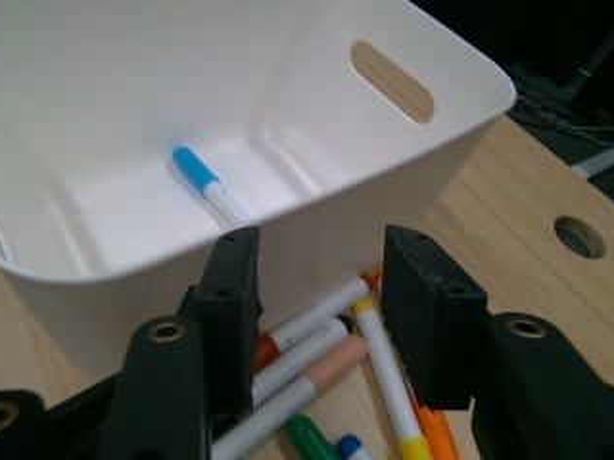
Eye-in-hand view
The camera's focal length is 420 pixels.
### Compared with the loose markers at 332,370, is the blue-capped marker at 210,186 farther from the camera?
Yes.

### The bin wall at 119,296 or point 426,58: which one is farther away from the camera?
point 426,58

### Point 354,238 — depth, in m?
0.21

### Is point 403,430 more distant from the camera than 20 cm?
Yes.

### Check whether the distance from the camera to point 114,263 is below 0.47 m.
Yes.

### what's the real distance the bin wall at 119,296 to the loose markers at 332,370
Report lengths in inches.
6

